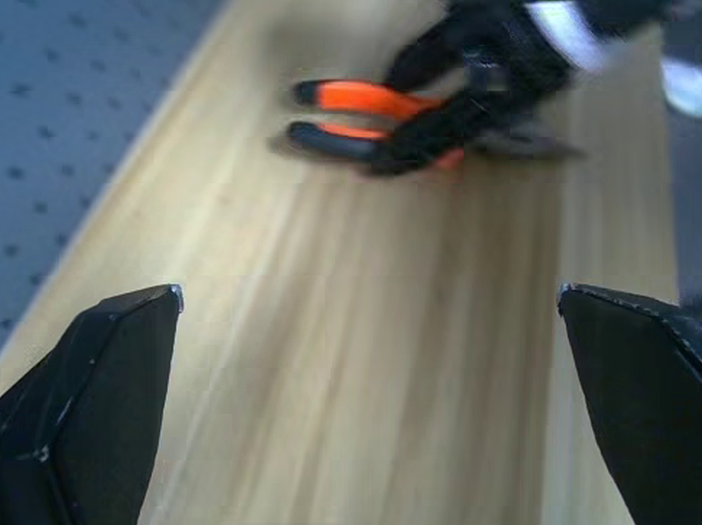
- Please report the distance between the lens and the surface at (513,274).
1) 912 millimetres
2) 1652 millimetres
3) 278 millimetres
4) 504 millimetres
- 3
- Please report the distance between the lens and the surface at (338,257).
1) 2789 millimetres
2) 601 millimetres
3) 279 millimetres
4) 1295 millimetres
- 3
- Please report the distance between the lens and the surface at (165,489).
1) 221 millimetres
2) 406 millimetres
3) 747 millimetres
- 1
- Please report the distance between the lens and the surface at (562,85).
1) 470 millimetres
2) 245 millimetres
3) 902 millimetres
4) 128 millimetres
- 2
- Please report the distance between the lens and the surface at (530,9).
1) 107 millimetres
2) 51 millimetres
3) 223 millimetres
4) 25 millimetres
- 3
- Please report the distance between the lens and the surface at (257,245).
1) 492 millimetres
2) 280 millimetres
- 2
